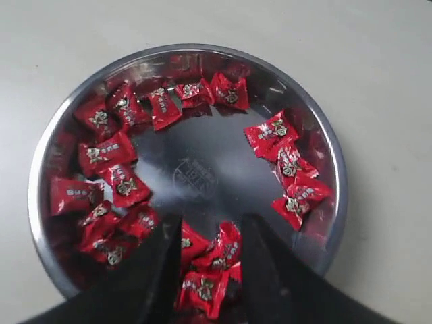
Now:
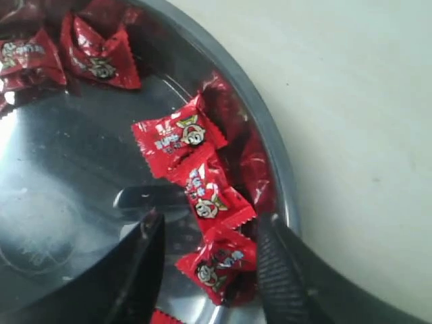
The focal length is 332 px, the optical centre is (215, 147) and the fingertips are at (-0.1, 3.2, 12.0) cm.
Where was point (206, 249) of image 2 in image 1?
[290, 192]
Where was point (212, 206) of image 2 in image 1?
[293, 168]
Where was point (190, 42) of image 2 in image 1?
[280, 82]
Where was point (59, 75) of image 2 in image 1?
[210, 100]
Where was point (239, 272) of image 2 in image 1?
[311, 203]
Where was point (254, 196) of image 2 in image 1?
[317, 164]
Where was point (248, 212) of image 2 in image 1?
[314, 172]
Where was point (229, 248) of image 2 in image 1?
[304, 187]
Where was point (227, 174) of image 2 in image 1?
[300, 154]
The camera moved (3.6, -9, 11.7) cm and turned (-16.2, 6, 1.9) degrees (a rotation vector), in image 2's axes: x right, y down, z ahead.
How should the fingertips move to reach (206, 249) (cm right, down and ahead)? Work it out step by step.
Same point in image 1: (290, 192)
Lens distortion: small
Corrected for the turn = (290, 192) rotated by (16.2, -6, -1.9) degrees = (254, 96)
Shift in y = 96 - 249 = -153 px
Pixels from centre = 96 - 147 = -51 px
Depth = (focal length * move down - pixels from centre * move ahead) / shift = (332 * (-9) - (-51) * 11.7) / (-153) = (-2988 - (-596.7)) / (-153) = -2391.3 / (-153) = 15.6 cm
Right of the camera = (x - centre x) * depth / focal length = (206 - 215) * 15.6 / 332 = -0.4 cm
Down from the camera = (y - centre y) * depth / focal length = (249 - 147) * 15.6 / 332 = 4.8 cm
From the fingertips = (right, down, depth) - fingertips = (-0.4, 4.8, 15.6) - (-0.1, 3.2, 12.0) = (-0.3, 1.6, 3.6) cm
Between the fingers? no
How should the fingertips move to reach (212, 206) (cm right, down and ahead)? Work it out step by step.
Same point in image 1: (293, 168)
Lens distortion: small
Corrected for the turn = (293, 168) rotated by (16.2, -6, -1.9) degrees = (257, 71)
Shift in y = 71 - 206 = -135 px
Pixels from centre = 71 - 147 = -76 px
Depth = (focal length * move down - pixels from centre * move ahead) / shift = (332 * (-9) - (-76) * 11.7) / (-135) = (-2988 - (-889.2)) / (-135) = -2098.8 / (-135) = 15.5 cm
Right of the camera = (x - centre x) * depth / focal length = (212 - 215) * 15.5 / 332 = -0.1 cm
Down from the camera = (y - centre y) * depth / focal length = (206 - 147) * 15.5 / 332 = 2.8 cm
From the fingertips = (right, down, depth) - fingertips = (-0.1, 2.8, 15.5) - (-0.1, 3.2, 12.0) = (0.0, -0.4, 3.5) cm
Between the fingers? no
